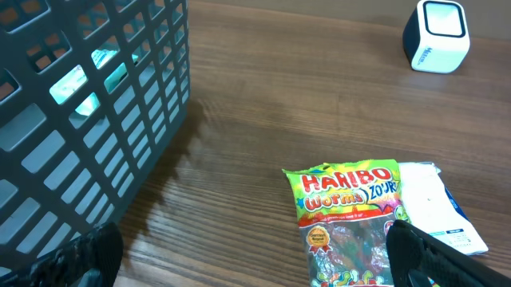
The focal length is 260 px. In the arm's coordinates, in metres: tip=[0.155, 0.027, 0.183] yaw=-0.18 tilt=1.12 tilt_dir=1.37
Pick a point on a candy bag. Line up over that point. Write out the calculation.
Candy bag: pixel (350, 208)
Spot straight below the gripper: below the picture
Offset right in the picture ~ 0.111 m
Offset up in the picture ~ 0.087 m
Picture right, in the arm's axes = (cos(yaw), sin(yaw)) = (cos(-0.18), sin(-0.18)) = (0.984, -0.179)
Picture up, in the arm's axes = (-sin(yaw), cos(yaw)) = (0.179, 0.984)
Move = offset right * picture right + offset up * picture up = 0.111 * (0.984, -0.179) + 0.087 * (0.179, 0.984) = (0.125, 0.066) m
New position = tip + move = (0.155, 0.027) + (0.125, 0.066) = (0.280, 0.093) m
Distance to move = sqrt(0.125**2 + 0.066**2) = 0.141 m
Lined up before the move (within 0.02 m)? 0.141 >= 0.02, so no
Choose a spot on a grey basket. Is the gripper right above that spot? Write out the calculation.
Grey basket: pixel (78, 159)
Spot straight below the gripper: below the picture
Offset right in the picture ~ -0.126 m
Offset up in the picture ~ 0.072 m
Picture right, in the arm's axes = (cos(yaw), sin(yaw)) = (cos(-0.18), sin(-0.18)) = (0.984, -0.179)
Picture up, in the arm's axes = (-sin(yaw), cos(yaw)) = (0.179, 0.984)
Move = offset right * picture right + offset up * picture up = -0.126 * (0.984, -0.179) + 0.072 * (0.179, 0.984) = (-0.111, 0.093) m
New position = tip + move = (0.155, 0.027) + (-0.111, 0.093) = (0.044, 0.120) m
Distance to move = sqrt((-0.111)**2 + 0.093**2) = 0.145 m
Lined up (within 0.02 m)? 0.145 >= 0.02, so no
